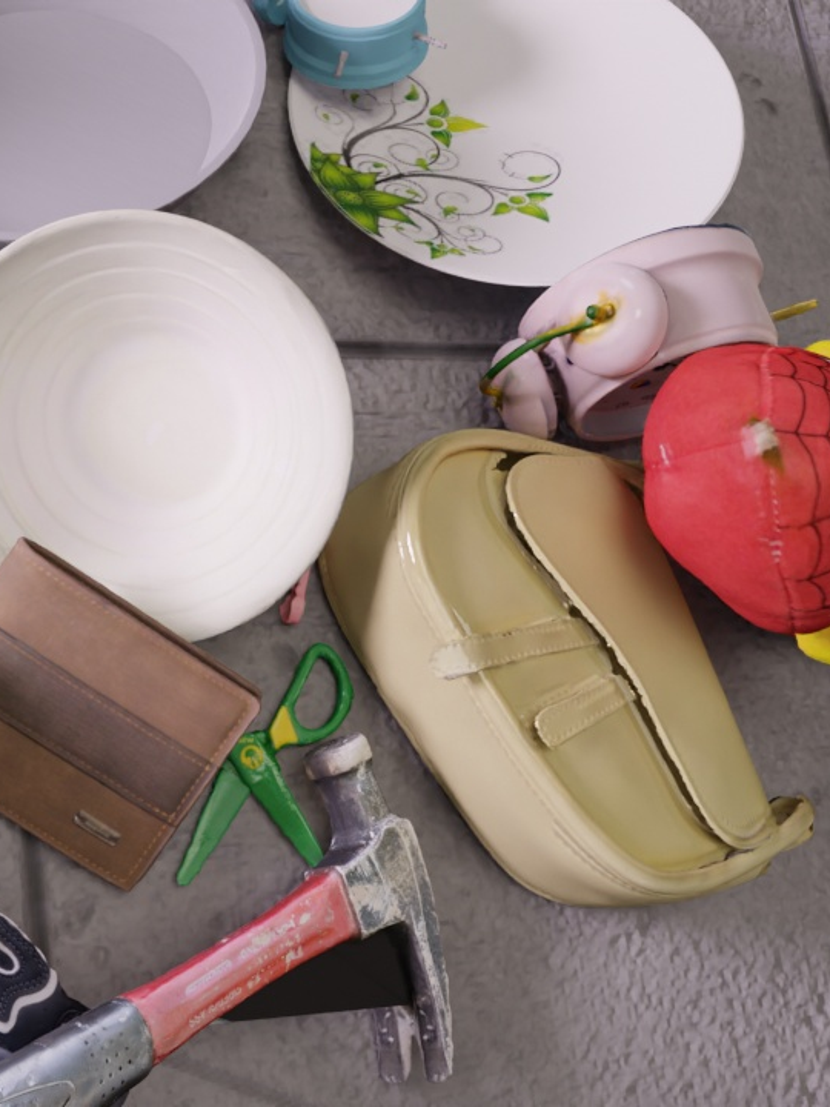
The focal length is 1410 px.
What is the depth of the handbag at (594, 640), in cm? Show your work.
Edges: (438, 436), (682, 899)
Physical size ~ 23.4 cm
Size in the image = sqrt((682 - 438)**2 + (899 - 436)**2) = 523 px
Distance from the camera = focal length * physical size / size in the image = 1410 * 23.4 / 523 = 63.1 cm
